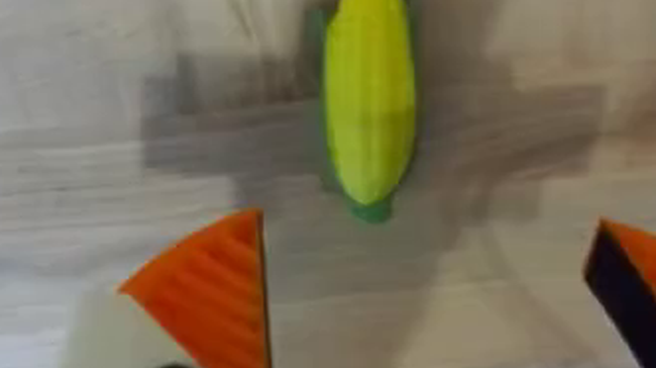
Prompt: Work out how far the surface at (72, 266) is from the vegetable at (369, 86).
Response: 0.147 m.

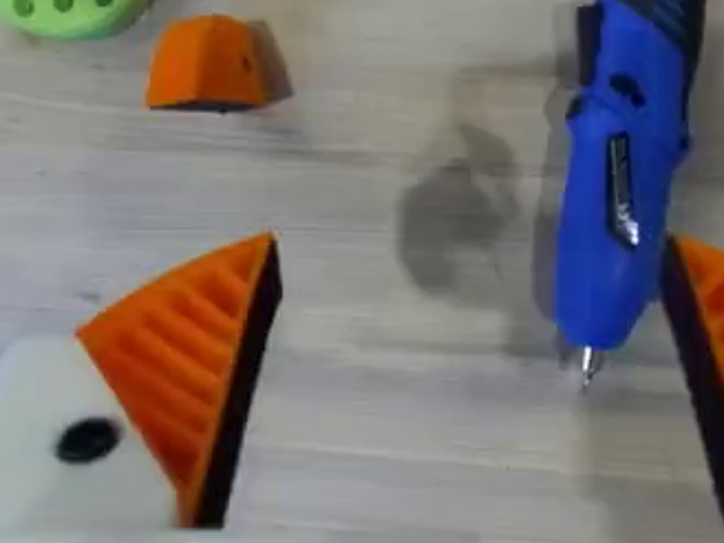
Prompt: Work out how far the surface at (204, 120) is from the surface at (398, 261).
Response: 0.116 m.

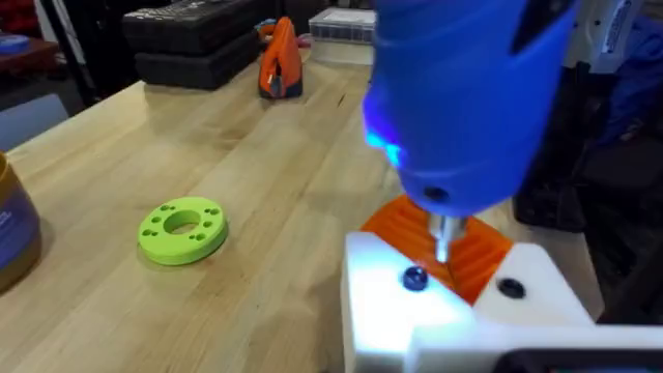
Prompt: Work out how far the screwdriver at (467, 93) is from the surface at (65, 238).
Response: 0.458 m.

